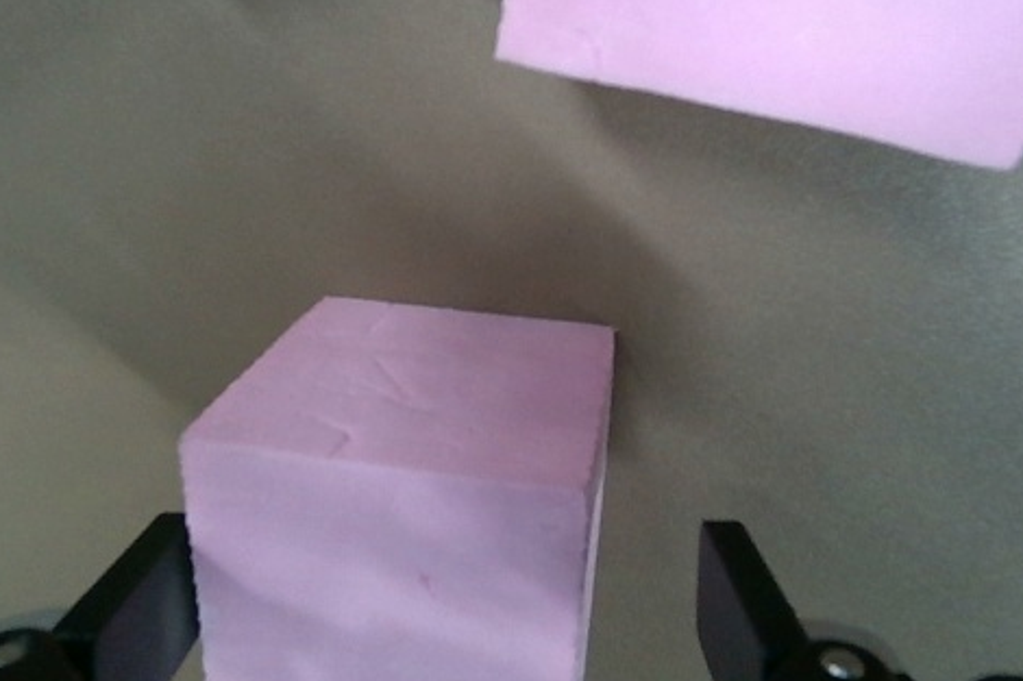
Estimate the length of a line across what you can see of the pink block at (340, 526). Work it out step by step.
Real size ≈ 6.4 cm
Opposite edges: (187, 511), (592, 551)
Size in the image = √((592 − 187)² + (551 − 511)²) = 407 px
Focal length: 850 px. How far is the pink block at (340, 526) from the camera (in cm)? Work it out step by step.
Distance from the camera = focal length × real size ÷ size in the image = 850 × 6.4 ÷ 407 = 13.4 cm
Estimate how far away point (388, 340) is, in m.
0.165
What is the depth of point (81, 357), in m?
0.200
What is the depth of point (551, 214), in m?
0.170
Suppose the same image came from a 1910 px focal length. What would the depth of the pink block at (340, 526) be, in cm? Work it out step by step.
Distance from the camera = focal length × real size ÷ size in the image = 1910 × 6.4 ÷ 407 = 30.0 cm
